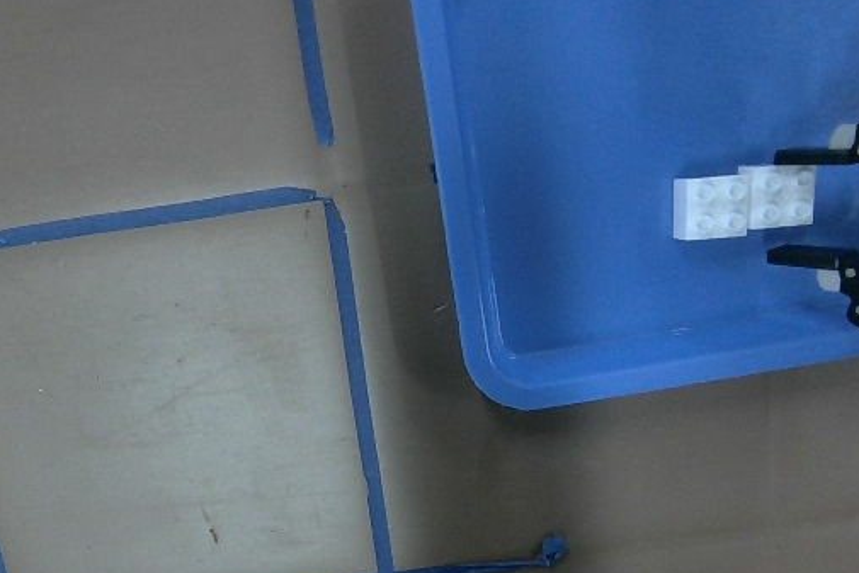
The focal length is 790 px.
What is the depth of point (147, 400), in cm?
46.4
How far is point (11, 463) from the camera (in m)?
0.47
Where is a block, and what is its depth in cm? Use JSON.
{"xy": [710, 204], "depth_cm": 41.4}
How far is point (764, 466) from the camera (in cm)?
47.1
